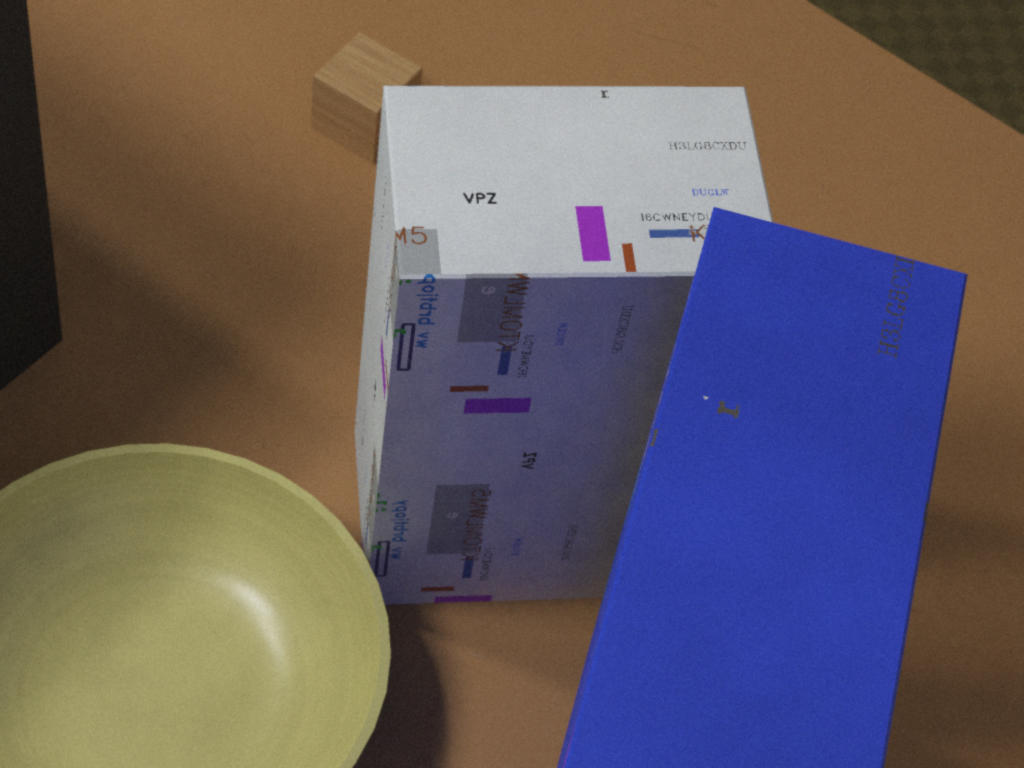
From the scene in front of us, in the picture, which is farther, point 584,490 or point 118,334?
point 118,334

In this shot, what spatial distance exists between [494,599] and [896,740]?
13.1 cm

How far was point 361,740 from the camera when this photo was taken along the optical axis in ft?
2.02

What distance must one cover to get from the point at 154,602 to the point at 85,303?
4.71 inches

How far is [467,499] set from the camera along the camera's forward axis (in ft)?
2.07

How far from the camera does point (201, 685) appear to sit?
2.139 ft

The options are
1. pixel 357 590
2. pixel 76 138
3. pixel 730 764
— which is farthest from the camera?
pixel 76 138

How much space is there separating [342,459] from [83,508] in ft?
0.29

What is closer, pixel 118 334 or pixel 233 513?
pixel 233 513

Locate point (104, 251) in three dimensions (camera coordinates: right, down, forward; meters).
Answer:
(-0.139, -0.045, 0.746)

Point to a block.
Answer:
(358, 93)

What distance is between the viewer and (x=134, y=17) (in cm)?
81.0

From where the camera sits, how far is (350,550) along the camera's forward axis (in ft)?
2.14

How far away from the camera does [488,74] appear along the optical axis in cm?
81.2

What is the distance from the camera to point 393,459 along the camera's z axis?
2.002 feet

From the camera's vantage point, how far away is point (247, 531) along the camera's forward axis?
2.200 ft

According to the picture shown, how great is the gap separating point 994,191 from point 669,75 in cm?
12.8

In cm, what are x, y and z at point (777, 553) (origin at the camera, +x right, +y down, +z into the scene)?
(5.5, 3.5, 45.3)
